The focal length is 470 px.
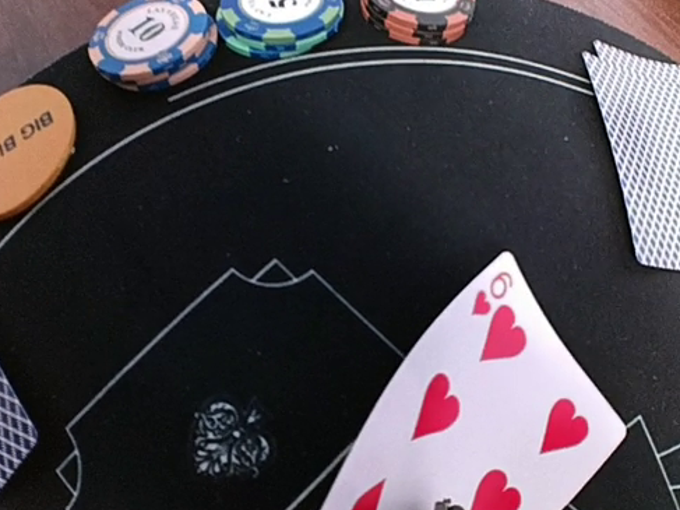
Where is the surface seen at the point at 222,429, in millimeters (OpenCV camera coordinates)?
(-27, 39, 101)

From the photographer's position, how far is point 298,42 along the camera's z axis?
13.7 cm

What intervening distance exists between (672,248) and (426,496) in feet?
0.359

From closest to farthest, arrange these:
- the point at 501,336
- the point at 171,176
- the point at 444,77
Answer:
the point at 501,336
the point at 171,176
the point at 444,77

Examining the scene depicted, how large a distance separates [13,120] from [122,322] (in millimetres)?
80

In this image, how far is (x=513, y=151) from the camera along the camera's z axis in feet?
0.442

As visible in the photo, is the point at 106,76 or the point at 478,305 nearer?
the point at 478,305

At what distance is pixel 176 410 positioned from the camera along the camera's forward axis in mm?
102

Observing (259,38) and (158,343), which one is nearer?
(158,343)

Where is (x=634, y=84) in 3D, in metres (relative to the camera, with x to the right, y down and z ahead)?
(0.114, -0.069, 0.153)

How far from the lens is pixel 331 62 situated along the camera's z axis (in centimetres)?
14.3

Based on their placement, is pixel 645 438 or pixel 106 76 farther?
pixel 106 76

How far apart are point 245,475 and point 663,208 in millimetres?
149

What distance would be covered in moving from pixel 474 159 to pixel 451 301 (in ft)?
0.145

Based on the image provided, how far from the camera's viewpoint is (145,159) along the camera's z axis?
12.6 centimetres

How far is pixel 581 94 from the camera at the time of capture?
0.483 ft

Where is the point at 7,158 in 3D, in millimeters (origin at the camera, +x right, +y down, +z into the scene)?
(-102, -30, 119)

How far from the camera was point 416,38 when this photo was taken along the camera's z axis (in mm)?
147

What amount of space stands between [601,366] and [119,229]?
0.439 ft

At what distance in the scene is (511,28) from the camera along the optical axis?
0.158m

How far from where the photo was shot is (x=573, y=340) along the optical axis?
0.114 meters

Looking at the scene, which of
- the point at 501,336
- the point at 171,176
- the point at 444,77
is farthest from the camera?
the point at 444,77

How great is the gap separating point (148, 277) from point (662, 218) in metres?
0.155
